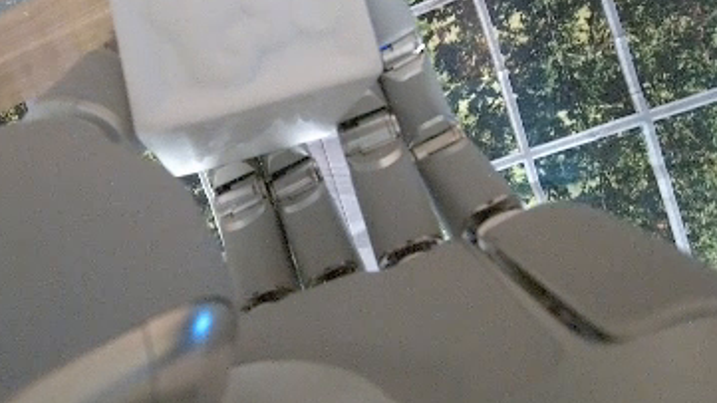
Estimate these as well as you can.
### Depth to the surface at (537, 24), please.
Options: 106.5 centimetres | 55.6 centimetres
55.6 centimetres

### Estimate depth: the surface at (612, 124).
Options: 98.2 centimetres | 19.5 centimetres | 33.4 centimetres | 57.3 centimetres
57.3 centimetres

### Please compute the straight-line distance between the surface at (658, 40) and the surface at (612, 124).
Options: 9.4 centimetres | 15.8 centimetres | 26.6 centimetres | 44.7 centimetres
9.4 centimetres

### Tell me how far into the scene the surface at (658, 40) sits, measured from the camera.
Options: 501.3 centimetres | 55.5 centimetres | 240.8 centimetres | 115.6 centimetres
55.5 centimetres

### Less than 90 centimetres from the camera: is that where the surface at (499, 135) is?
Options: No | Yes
Yes

